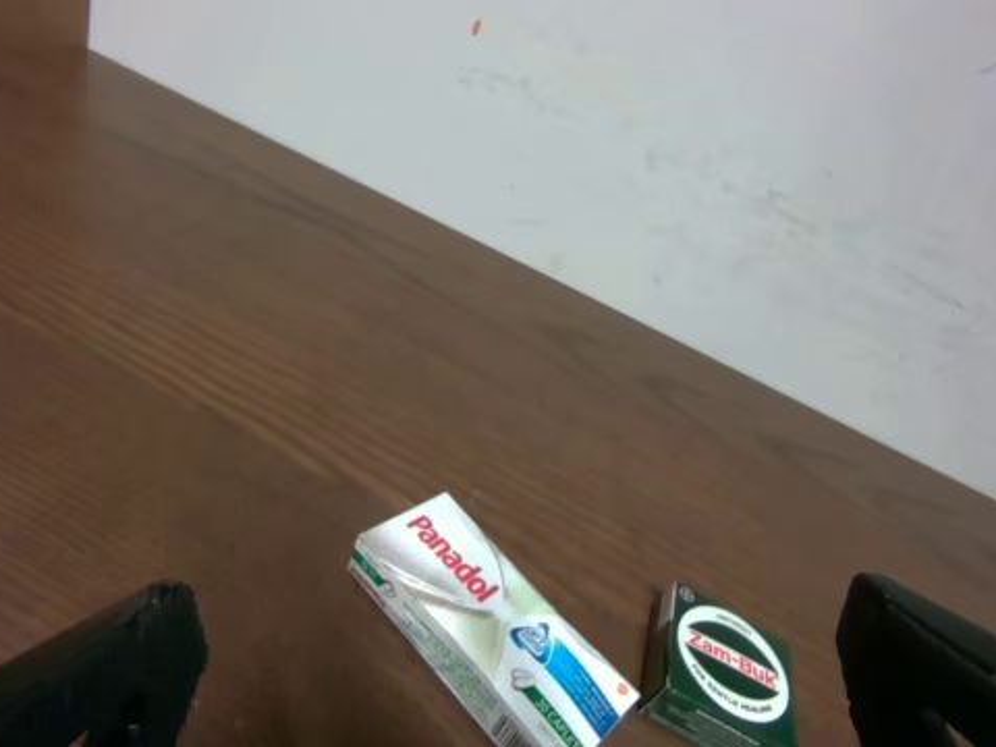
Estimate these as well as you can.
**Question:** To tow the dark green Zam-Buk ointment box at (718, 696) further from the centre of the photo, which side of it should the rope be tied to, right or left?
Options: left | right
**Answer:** right

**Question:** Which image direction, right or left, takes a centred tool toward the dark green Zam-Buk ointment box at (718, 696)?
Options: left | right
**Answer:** right

